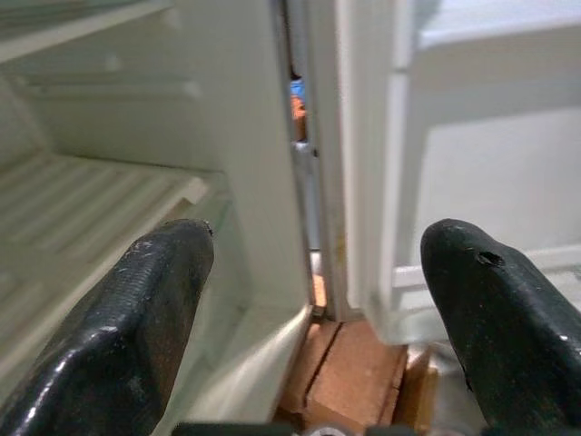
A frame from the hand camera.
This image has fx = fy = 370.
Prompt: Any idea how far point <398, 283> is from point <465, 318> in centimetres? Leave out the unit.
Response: 29.5

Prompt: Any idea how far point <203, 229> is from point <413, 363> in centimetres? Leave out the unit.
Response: 69.2

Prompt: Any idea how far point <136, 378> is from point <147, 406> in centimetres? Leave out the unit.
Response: 0.9

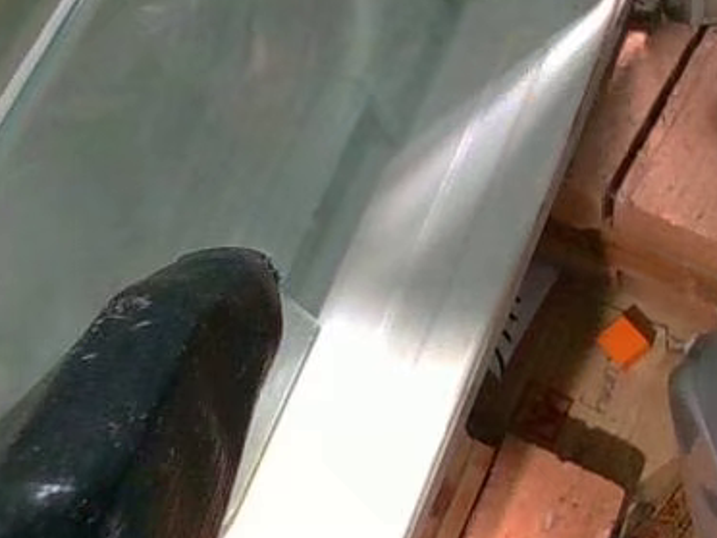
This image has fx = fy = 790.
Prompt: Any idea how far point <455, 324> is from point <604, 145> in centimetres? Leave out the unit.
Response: 15.4

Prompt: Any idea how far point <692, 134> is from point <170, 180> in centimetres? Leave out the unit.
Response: 29.8

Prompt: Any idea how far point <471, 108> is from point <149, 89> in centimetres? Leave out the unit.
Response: 19.8

